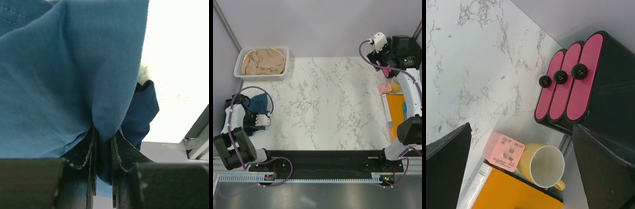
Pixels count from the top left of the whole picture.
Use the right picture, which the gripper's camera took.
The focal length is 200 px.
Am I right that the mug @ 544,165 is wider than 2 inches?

Yes.

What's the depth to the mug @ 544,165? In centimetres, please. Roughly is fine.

42 centimetres.

